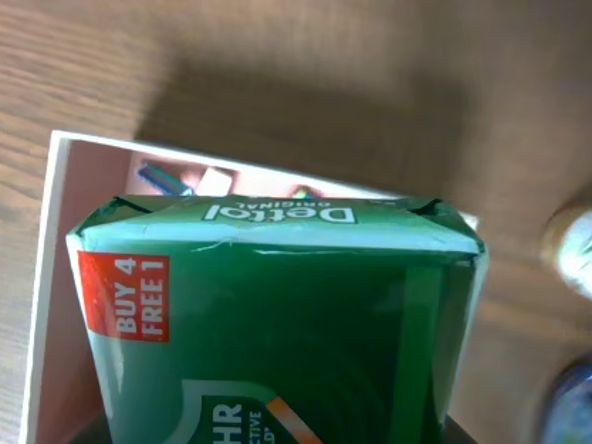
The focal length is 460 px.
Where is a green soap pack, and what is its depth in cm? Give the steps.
Location: (277, 309)
Edge pixels: (92, 353), (460, 353)
Size in pixels = 460 - 92 = 368 px
Actual size ~ 4.9 cm
Depth = focal length * actual size / size in pixels = 460 * 4.9 / 368 = 6.1 cm
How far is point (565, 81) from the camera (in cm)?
26.9
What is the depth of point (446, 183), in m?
0.285
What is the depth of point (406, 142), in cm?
28.3
